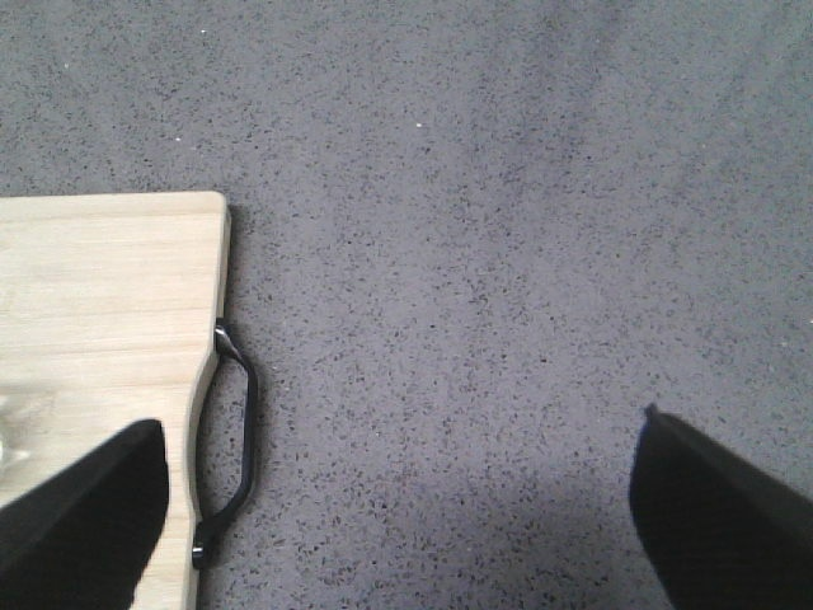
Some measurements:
Give the along-axis distance from the fingertip plane to the black handle. Use mm. Use a full sentence. The gripper's remaining advance to be level with the black handle is 110 millimetres.
Wrist camera view: which way, up or down, to aim the gripper at the black handle? Use a full sentence. To point straight at the black handle, the robot's hand shifts in its camera picture down.
Check the distance from my fingertips to the wooden cutting board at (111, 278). Use mm. Use a full sentence. The gap from the gripper tips to the wooden cutting board is around 253 millimetres.
